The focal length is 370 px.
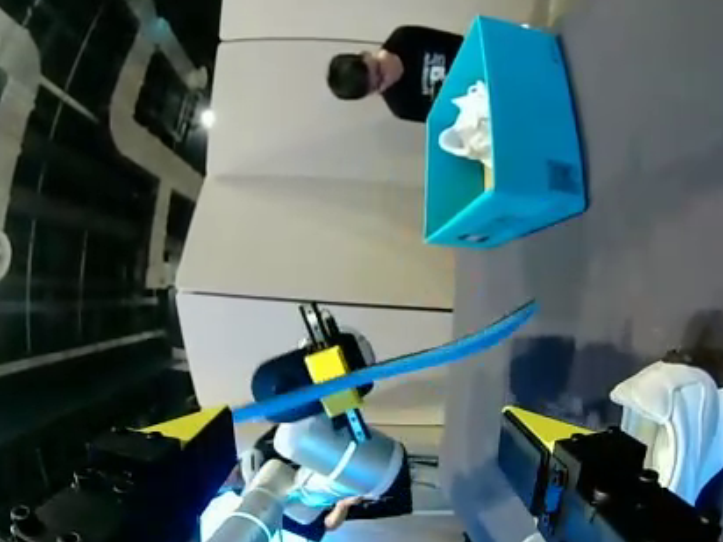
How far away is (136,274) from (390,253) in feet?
14.82

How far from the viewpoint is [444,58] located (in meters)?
1.46

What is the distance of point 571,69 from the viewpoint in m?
0.42

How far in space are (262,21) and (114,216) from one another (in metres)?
3.80

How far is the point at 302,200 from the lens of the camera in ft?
6.24

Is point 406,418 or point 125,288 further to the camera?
point 125,288

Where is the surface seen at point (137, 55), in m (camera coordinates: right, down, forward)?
(-3.039, -2.940, 3.701)

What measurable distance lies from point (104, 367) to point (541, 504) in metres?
5.61

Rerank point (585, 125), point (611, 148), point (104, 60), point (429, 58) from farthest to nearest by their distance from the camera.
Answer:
point (104, 60) → point (429, 58) → point (585, 125) → point (611, 148)

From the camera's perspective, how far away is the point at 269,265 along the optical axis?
5.768ft

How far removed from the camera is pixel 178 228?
5453 mm

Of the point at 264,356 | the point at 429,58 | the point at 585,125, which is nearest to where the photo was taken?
the point at 585,125

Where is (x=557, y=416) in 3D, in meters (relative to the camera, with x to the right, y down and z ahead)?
(0.275, 0.204, 0.438)

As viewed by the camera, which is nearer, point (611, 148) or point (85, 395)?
point (611, 148)

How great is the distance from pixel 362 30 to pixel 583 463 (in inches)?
85.13

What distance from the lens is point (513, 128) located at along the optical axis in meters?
0.42

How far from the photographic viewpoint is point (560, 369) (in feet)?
1.48

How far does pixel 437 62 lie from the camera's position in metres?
1.47

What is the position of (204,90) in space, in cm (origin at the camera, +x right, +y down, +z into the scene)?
(-249.2, -287.1, 498.2)

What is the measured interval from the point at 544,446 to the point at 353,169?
1.96 metres

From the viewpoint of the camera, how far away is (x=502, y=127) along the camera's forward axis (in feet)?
1.36

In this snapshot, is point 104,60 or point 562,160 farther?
point 104,60

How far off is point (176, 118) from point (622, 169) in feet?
19.79
